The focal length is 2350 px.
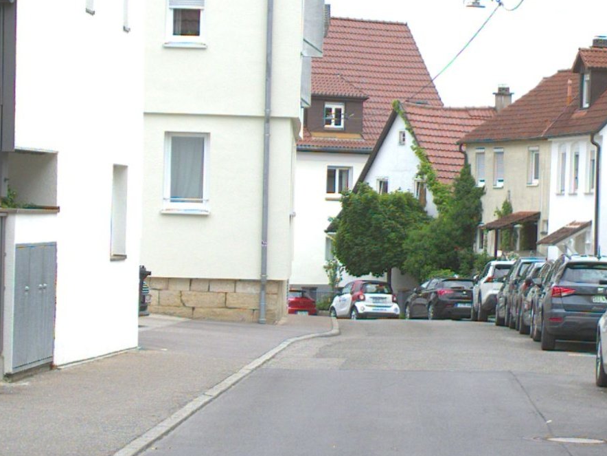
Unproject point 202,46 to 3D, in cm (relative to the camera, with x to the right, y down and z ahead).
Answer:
(-184, -329, 4306)

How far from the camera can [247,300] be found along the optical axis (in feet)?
142

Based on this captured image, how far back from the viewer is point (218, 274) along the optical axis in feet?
142

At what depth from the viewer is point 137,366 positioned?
26.3 m

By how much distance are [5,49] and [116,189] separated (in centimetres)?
448

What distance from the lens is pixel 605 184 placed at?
74.4 metres

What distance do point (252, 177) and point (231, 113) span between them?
48.5 inches

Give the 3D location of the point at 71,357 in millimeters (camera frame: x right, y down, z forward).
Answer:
(-2427, 1343, 24598)

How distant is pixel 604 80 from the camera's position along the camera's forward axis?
76829mm

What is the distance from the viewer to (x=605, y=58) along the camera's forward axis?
75973mm

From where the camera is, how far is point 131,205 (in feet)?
92.0

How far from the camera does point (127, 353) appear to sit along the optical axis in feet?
92.5

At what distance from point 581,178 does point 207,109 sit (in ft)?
118

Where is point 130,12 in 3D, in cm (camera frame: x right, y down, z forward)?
(-203, -249, 2755)

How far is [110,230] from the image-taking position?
1056 inches
